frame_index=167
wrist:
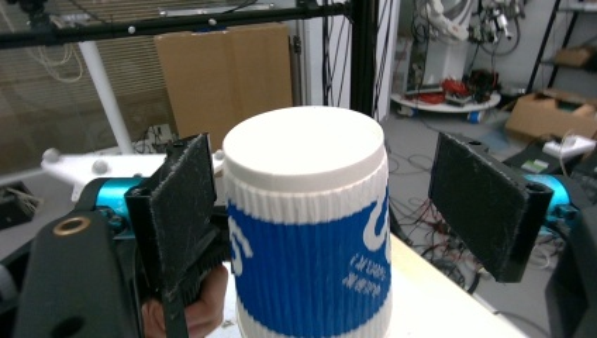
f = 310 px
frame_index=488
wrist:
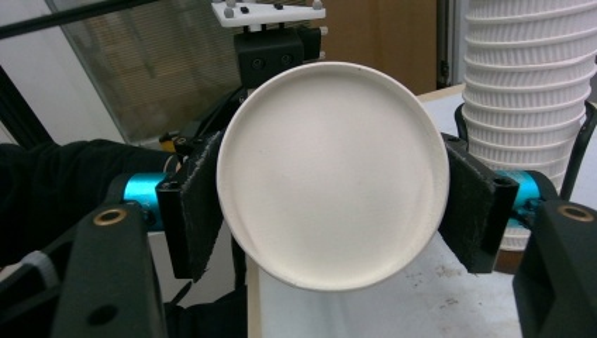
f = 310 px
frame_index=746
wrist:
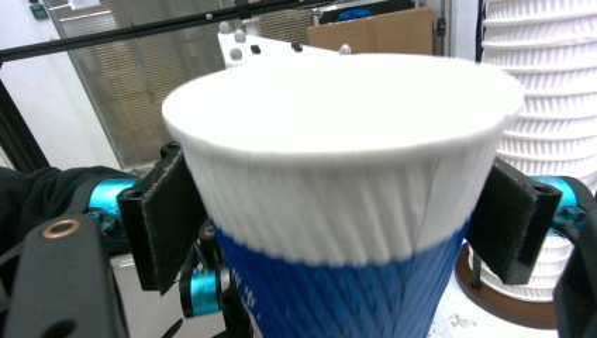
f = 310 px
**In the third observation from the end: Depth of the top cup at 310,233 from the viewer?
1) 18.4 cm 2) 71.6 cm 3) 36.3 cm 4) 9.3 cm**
4

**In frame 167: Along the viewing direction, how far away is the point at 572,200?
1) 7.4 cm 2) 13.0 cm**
1

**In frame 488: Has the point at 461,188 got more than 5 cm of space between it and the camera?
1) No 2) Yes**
2

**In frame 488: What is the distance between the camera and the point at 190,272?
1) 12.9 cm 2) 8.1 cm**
2

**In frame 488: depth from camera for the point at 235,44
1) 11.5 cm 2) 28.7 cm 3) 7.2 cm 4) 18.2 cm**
4

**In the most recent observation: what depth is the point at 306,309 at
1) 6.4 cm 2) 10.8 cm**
1

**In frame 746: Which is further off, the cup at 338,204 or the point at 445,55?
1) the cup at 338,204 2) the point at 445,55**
2

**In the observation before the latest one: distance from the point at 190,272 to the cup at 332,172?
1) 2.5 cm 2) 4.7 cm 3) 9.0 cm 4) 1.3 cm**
2

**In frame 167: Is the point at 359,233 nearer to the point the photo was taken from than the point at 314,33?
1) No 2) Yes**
2

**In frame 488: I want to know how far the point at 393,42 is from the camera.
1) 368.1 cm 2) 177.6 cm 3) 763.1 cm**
2

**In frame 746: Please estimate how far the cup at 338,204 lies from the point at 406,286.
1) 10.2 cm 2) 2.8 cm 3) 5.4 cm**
2

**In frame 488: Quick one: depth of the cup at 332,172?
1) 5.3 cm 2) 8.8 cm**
2

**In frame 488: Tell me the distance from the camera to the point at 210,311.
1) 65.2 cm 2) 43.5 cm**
2

